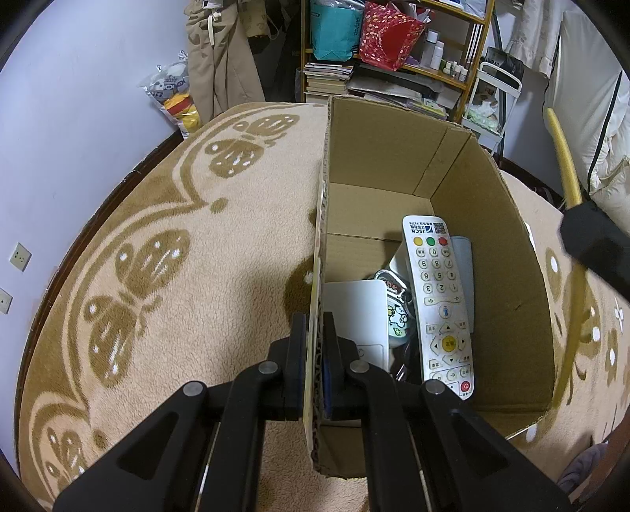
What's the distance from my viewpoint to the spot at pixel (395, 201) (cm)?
25.5

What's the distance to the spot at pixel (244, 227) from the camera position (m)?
0.244

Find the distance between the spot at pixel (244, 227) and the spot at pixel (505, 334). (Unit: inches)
10.1

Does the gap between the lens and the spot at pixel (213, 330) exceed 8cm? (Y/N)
Y.

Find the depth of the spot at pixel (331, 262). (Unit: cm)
21.6

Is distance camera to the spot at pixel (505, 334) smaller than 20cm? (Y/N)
Y.

